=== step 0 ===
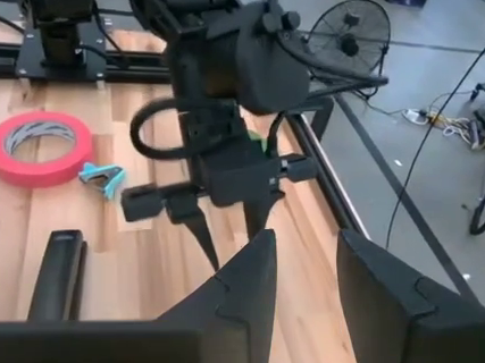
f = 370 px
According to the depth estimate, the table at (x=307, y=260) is 0.5 m from the camera.
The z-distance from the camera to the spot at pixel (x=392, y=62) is 2.9 m.
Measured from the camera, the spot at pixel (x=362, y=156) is 2.0 m away.
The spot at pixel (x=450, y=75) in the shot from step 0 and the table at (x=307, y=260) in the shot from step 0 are 3.2 m apart.
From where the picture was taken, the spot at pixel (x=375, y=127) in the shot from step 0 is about 2.2 m away.
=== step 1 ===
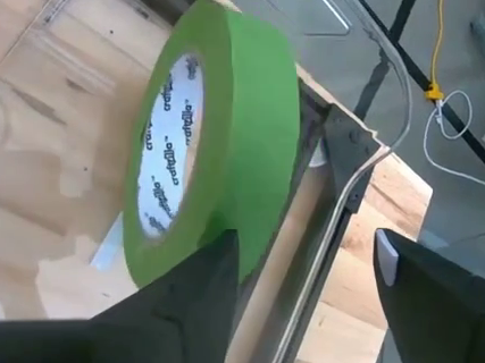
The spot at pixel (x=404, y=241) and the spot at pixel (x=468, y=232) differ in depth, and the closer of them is the spot at pixel (x=404, y=241).
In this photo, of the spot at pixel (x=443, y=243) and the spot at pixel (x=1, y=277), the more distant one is the spot at pixel (x=443, y=243).
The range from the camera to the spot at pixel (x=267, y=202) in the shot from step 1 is 0.1 m.
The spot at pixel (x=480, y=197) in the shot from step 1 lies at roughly 2.0 m from the camera.
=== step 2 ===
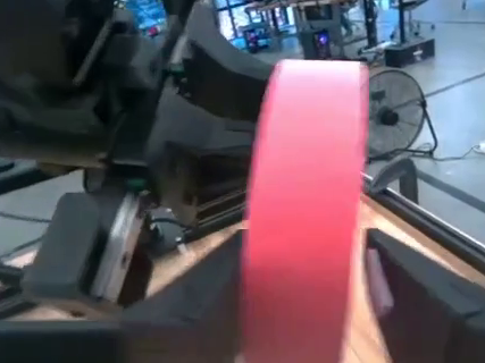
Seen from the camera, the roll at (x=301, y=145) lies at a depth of 0.1 m.
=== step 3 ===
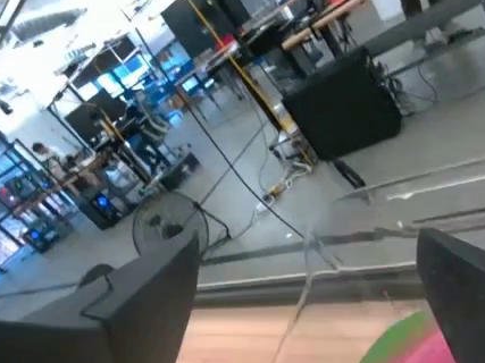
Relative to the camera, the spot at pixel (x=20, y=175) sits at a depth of 5.1 m.
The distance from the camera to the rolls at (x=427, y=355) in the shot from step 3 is 0.2 m.
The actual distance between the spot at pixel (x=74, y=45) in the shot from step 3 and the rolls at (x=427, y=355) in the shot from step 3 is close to 5.3 m.
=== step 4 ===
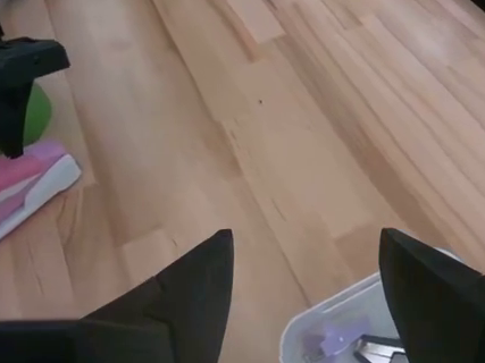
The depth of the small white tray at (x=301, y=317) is 0.2 m.
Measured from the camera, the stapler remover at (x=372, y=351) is 0.3 m away.
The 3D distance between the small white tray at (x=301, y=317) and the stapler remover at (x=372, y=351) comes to 0.1 m.
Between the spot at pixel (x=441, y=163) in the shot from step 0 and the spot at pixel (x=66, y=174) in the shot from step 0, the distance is 2.1 m.
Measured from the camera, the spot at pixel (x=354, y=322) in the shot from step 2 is 0.4 m away.
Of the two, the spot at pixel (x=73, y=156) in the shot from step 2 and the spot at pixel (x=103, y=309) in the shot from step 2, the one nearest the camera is the spot at pixel (x=103, y=309) in the shot from step 2.
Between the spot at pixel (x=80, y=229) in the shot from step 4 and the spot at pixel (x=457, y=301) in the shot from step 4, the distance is 0.4 m.
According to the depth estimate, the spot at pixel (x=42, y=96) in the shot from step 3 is 4.9 m from the camera.
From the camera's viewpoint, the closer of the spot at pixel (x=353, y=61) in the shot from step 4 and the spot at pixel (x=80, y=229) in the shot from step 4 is the spot at pixel (x=80, y=229) in the shot from step 4.
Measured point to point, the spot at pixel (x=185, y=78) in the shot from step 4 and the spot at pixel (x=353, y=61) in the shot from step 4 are 0.2 m apart.
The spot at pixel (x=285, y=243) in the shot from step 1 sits 0.3 m from the camera.
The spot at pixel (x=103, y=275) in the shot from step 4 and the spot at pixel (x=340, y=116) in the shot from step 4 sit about 0.3 m from each other.
